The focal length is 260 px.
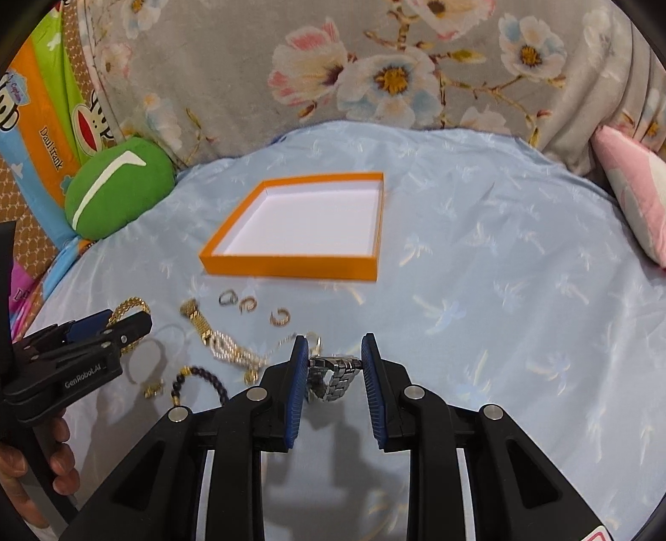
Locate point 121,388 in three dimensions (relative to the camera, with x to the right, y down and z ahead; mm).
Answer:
(-222, 120, 187)

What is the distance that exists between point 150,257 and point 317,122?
443mm

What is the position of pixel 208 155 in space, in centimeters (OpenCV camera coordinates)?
(-33.1, -31.0, 59.9)

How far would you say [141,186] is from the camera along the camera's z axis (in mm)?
523

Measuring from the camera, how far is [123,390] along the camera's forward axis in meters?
0.185

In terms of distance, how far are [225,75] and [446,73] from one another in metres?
0.464

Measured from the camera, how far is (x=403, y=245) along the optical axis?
0.294 m

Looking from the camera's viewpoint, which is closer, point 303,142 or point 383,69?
point 383,69

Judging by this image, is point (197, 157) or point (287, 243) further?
point (197, 157)

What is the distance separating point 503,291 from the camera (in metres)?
0.221

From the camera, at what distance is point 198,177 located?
53.3 centimetres

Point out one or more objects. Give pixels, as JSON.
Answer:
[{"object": "bangle", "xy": [130, 306]}, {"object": "silver link watch", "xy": [336, 378]}, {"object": "gold mesh strap", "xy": [198, 323]}]

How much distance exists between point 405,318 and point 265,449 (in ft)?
0.585

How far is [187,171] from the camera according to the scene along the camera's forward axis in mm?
619

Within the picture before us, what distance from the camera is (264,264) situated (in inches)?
10.60

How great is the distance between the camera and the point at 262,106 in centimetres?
50.1

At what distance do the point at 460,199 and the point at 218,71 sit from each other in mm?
559

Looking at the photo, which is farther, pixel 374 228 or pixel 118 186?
pixel 118 186
